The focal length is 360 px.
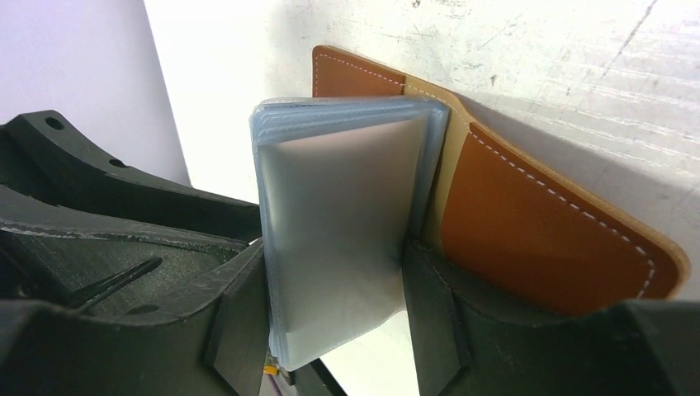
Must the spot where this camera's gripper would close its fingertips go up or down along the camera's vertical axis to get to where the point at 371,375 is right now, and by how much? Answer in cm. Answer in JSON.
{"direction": "down", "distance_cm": 10.4}

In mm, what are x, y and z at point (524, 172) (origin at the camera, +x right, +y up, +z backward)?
(48, 7, -97)

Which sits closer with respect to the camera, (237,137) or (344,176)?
(344,176)

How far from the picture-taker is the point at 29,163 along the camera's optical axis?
158mm

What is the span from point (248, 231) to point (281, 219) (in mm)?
71

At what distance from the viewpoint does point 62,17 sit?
455mm

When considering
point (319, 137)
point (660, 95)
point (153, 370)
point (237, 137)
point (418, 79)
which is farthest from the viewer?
point (237, 137)

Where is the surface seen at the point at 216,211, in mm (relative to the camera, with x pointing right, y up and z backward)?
(-62, -7, -169)

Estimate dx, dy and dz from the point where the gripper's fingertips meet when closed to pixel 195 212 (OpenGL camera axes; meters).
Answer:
(-0.069, 0.011, -0.019)

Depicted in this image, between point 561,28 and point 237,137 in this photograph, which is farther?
point 237,137

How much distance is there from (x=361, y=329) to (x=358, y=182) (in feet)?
0.23

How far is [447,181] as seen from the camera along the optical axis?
12.2 cm

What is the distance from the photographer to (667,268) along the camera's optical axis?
0.255 ft

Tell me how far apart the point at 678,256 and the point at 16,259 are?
20.2 cm

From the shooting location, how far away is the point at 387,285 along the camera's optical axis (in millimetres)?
147

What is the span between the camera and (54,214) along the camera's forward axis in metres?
0.13

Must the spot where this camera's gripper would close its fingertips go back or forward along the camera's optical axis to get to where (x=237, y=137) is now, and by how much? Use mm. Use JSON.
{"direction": "forward", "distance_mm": 170}

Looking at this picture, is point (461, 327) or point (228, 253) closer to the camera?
point (461, 327)

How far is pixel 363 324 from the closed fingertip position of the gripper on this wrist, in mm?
37

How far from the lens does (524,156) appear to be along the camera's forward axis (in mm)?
100

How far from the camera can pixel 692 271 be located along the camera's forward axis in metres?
0.08

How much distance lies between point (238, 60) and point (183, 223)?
5.71 inches

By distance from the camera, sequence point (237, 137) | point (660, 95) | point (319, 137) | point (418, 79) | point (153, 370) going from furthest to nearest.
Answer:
1. point (237, 137)
2. point (418, 79)
3. point (319, 137)
4. point (660, 95)
5. point (153, 370)

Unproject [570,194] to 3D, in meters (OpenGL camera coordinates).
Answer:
(0.056, 0.001, -0.089)

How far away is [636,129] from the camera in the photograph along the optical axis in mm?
81

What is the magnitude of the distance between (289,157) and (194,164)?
47.5 cm

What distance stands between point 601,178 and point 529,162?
17mm
